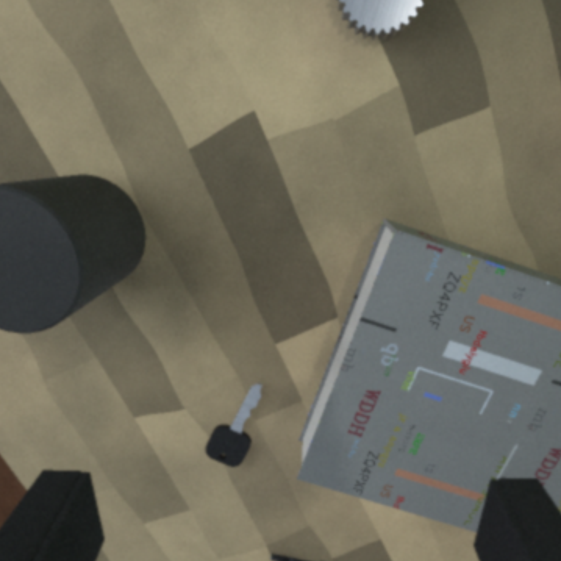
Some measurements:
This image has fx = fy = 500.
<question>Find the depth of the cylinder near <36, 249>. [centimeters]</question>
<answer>17.9 centimeters.</answer>
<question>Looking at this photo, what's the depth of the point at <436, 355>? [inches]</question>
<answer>8.5 inches.</answer>
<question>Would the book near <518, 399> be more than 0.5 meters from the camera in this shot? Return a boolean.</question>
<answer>False</answer>
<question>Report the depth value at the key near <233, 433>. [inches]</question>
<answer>10.6 inches.</answer>
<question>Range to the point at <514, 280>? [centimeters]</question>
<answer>20.7 centimeters.</answer>
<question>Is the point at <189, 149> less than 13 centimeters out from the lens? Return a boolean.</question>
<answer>False</answer>
